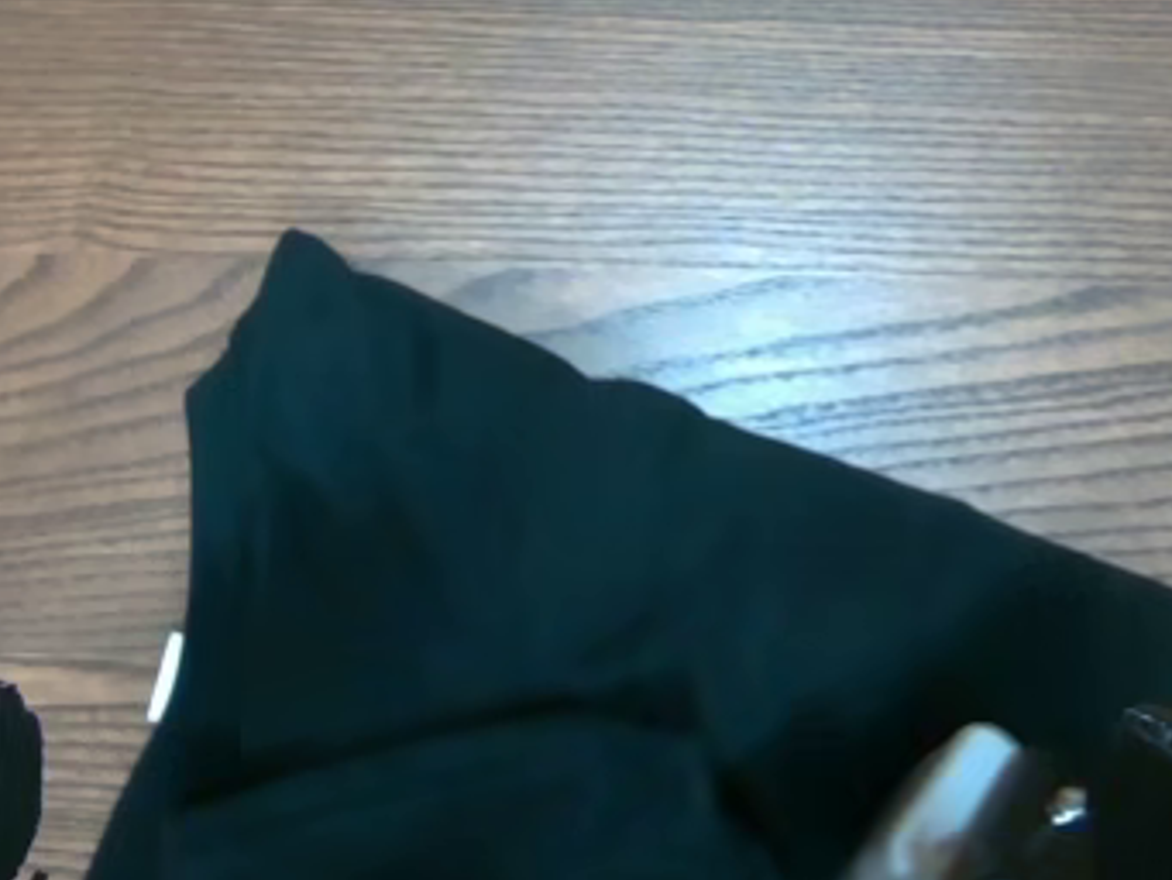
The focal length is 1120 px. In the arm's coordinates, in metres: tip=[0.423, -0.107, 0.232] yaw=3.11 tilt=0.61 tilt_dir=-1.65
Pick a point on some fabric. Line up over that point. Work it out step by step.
Fabric: pixel (527, 575)
Going straight down, the gripper lands at: (539, 595)
Gap right in the image ≈ -0.003 m
Gap up in the image ≈ 0.005 m
Image right, in the arm's axes = (cos(yaw), sin(yaw)) = (cos(3.11), sin(3.11)) = (-1.000, 0.032)
Image up, in the arm's axes = (-sin(yaw), cos(yaw)) = (-0.032, -1.000)
Move = gap right × image right + gap up × image up = -0.003 × (-1.000, 0.032) + 0.005 × (-0.032, -1.000) = (0.003, -0.005) m
Target = tip + move = (0.423, -0.107) + (0.003, -0.005) = (0.426, -0.112) m
Distance to move = √(0.003² + (-0.005)²) = 0.006 m
Lined up before the move (within 0.02 m)? 0.006 < 0.02, so yes
